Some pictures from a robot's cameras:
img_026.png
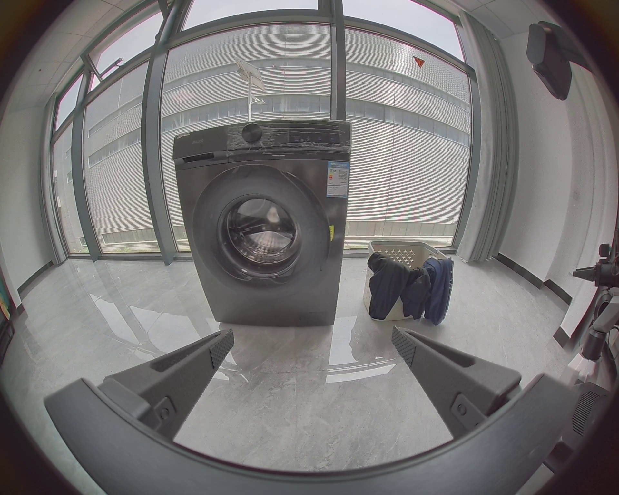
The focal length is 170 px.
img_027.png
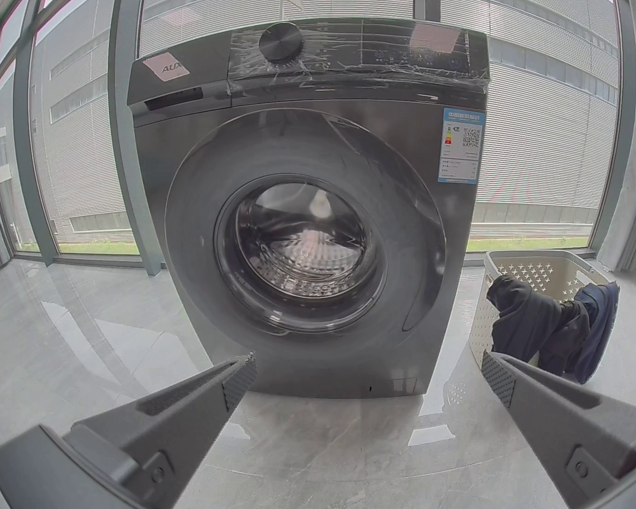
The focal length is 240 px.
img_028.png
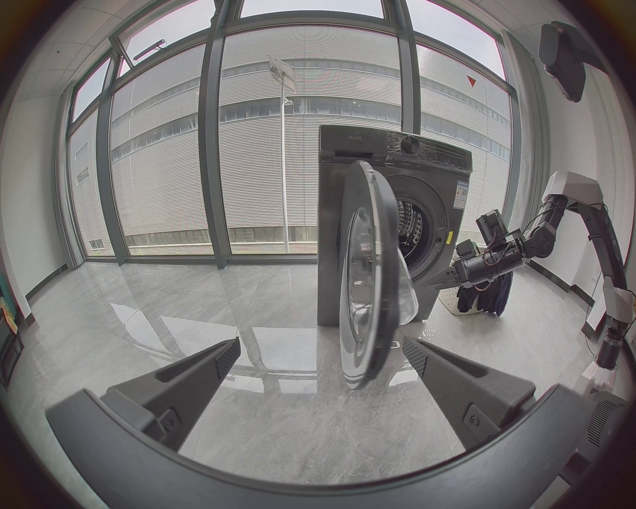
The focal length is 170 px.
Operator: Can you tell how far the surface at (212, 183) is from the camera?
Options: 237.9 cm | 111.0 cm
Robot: 111.0 cm
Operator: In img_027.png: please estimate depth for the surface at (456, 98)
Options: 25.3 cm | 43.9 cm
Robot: 25.3 cm
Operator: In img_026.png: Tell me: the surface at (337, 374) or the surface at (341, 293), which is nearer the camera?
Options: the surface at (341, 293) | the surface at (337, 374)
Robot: the surface at (337, 374)
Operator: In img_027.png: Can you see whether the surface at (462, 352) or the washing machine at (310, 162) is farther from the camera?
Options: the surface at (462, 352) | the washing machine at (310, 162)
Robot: the surface at (462, 352)
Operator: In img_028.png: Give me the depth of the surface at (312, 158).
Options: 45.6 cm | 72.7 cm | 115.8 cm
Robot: 115.8 cm
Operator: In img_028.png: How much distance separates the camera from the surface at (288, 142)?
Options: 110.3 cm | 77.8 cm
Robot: 110.3 cm
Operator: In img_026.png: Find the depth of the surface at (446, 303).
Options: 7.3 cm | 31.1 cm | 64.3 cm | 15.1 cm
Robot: 64.3 cm
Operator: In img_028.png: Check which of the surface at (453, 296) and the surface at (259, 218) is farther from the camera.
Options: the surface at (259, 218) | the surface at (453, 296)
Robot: the surface at (259, 218)
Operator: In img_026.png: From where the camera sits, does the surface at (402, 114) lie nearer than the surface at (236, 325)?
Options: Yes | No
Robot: No
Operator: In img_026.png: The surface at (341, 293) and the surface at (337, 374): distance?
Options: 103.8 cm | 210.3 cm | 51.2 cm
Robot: 51.2 cm
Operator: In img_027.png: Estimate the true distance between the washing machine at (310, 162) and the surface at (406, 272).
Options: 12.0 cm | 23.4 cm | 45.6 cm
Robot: 23.4 cm
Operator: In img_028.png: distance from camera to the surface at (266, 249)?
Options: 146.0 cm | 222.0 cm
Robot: 146.0 cm
